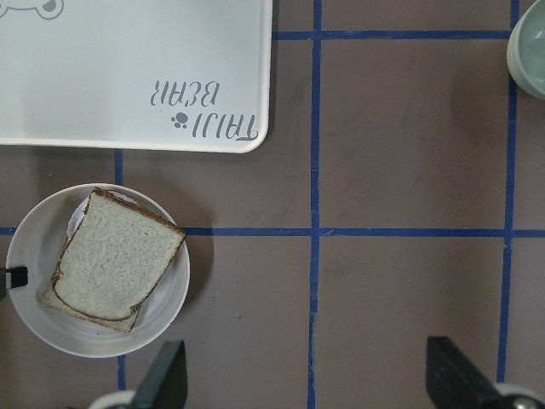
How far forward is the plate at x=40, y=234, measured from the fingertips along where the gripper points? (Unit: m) ~0.307 m
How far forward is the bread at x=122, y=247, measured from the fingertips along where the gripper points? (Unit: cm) ~28.5 cm
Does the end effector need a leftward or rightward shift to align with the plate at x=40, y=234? Left
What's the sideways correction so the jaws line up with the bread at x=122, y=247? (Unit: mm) 184 mm to the left
